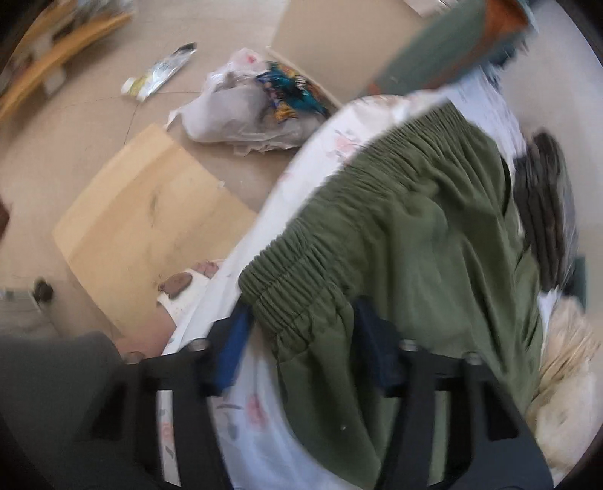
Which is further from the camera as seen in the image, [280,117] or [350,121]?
[280,117]

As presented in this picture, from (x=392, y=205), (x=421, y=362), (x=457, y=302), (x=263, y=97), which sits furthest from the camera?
(x=263, y=97)

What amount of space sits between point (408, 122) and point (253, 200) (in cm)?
47.7

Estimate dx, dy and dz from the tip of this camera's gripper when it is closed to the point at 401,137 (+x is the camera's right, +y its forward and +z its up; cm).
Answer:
(7.4, 1.8, 11.3)

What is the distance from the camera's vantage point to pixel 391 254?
116mm

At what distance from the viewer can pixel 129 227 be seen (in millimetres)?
351

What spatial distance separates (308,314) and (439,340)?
10.4 cm

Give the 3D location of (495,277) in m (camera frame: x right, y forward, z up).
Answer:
(0.193, 0.171, -0.035)

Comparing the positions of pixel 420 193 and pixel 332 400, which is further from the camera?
pixel 420 193

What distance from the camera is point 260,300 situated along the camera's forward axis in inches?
3.99

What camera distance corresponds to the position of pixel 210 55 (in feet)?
1.987

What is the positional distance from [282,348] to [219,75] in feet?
2.359

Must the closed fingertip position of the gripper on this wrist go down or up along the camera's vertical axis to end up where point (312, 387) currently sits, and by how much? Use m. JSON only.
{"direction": "down", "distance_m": 0.034}

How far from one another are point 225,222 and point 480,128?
1.440ft

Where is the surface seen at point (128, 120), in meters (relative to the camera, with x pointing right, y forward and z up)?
(-0.523, 0.475, 0.365)

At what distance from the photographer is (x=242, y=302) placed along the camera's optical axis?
10.2 centimetres

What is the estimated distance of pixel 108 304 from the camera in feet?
1.022

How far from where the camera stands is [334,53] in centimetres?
45.0

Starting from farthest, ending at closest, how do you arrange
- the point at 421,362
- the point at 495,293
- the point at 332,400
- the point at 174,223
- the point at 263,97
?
the point at 263,97 > the point at 174,223 > the point at 495,293 > the point at 332,400 > the point at 421,362

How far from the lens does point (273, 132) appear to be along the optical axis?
566 millimetres

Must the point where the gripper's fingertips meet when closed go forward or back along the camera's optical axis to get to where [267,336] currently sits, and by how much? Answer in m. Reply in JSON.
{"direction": "back", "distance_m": 0.028}

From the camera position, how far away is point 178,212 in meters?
0.394

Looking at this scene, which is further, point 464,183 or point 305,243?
point 464,183

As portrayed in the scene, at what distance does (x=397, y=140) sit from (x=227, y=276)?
15.2 cm

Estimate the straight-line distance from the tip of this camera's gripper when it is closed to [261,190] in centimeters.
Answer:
50.9

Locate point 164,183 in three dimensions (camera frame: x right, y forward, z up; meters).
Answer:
(-0.273, 0.391, 0.117)

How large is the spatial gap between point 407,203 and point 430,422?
0.117 meters
